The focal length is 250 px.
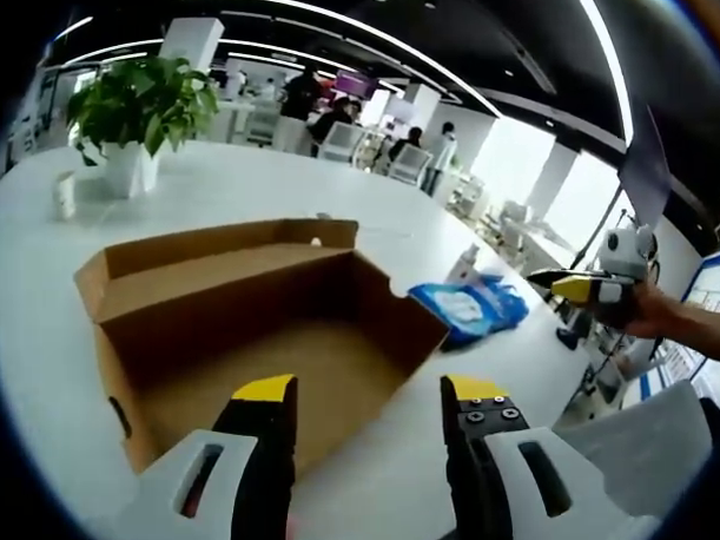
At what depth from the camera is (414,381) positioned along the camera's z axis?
28.4 cm

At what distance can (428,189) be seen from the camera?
3.67 m

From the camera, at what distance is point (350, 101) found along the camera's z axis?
8.095ft

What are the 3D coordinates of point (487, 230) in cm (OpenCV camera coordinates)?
(224.8, -70.1, 397.9)

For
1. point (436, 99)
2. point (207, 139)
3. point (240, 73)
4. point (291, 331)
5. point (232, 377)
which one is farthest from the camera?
point (436, 99)

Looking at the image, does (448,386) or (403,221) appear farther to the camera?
(403,221)

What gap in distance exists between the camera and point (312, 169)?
859 millimetres

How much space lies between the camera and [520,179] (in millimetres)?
4201

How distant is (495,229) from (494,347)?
13.542 feet

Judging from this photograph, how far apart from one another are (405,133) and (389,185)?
324.8 centimetres

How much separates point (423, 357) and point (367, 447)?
12.0 cm

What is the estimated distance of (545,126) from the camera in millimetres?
3562

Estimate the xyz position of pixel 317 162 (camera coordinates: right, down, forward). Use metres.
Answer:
(-0.182, -0.452, 0.973)

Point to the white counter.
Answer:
[210, 183]

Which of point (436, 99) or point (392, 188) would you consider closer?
point (392, 188)

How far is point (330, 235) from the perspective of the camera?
33.5 centimetres

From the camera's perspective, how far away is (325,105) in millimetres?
2789

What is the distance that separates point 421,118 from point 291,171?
6.11 metres

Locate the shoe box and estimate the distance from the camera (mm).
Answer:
[257,323], 251 mm
